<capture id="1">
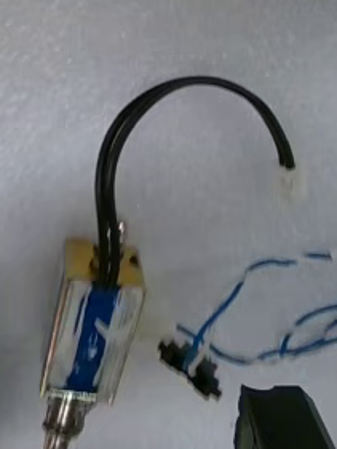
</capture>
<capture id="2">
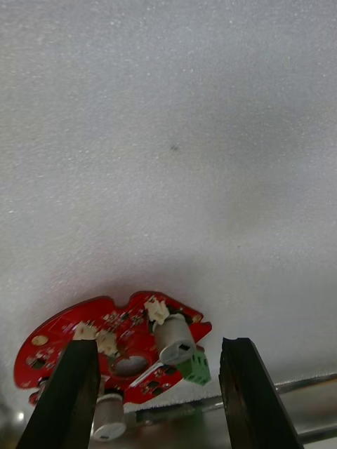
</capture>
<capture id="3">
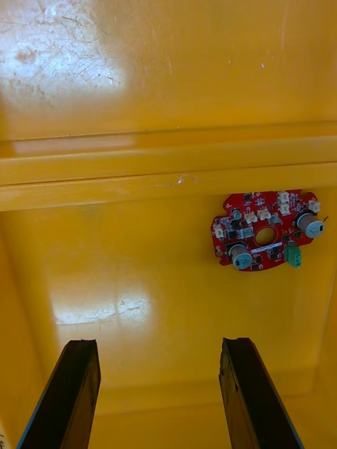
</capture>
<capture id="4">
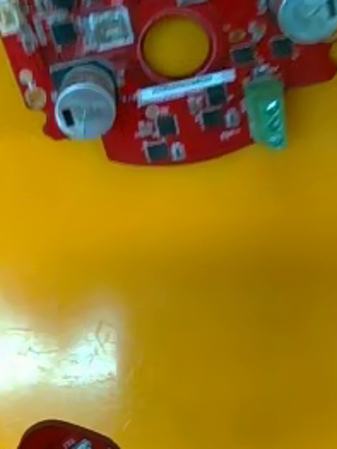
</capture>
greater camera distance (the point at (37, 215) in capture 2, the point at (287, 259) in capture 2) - The point at (287, 259) in capture 2.
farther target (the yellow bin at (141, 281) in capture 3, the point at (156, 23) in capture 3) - The yellow bin at (141, 281) in capture 3.
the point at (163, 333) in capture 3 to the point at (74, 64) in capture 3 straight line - 249 mm.
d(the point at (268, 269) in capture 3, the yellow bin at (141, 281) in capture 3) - 119 mm.
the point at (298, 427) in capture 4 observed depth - 254 mm.
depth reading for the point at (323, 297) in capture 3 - 274 mm.
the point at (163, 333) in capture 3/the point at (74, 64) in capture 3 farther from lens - The point at (163, 333) in capture 3.
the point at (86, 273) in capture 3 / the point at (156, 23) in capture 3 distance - 204 mm.
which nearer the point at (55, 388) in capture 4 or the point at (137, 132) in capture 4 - The point at (137, 132) in capture 4.
